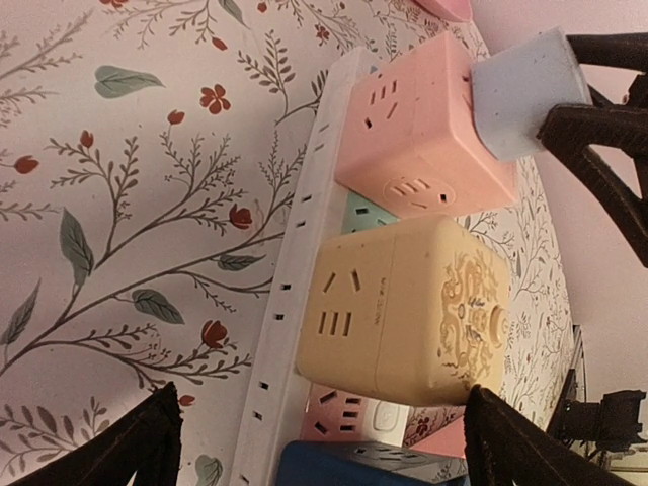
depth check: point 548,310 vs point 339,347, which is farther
point 548,310
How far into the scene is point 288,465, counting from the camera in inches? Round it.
4
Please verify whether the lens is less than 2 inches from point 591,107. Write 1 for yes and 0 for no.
0
